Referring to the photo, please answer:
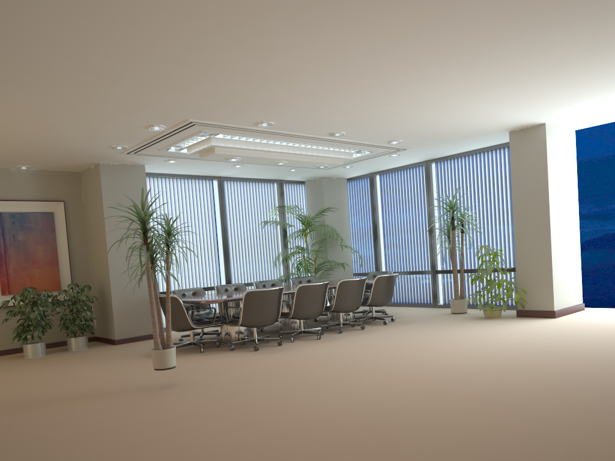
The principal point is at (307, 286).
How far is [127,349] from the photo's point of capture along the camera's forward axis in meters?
8.29

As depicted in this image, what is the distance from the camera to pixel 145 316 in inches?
364

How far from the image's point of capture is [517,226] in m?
8.67

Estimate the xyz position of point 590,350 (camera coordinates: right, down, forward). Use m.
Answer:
(3.09, 0.69, 5.80)

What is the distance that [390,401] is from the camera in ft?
14.3

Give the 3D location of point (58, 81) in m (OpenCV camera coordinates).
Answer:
(-2.33, -1.92, 4.97)

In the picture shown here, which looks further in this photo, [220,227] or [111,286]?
[220,227]

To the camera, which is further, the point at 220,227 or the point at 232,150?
the point at 220,227

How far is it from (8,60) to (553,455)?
16.5 ft

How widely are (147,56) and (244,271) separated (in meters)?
7.17

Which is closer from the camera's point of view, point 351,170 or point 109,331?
point 109,331

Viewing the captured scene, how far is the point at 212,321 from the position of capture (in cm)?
767

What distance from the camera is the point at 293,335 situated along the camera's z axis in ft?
25.8

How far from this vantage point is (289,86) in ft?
18.3

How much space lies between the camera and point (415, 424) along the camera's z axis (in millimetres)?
3741

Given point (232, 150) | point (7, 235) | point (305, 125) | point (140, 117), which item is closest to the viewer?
point (140, 117)

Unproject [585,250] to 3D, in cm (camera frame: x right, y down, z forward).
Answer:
(1644, -214, 3128)

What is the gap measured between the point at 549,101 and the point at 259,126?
382cm

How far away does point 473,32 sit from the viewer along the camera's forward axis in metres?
4.51

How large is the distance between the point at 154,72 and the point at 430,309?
295 inches

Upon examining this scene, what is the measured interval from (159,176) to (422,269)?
225 inches

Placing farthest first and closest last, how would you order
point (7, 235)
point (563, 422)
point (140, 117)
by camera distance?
point (7, 235) → point (140, 117) → point (563, 422)

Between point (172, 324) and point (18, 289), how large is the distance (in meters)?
3.14
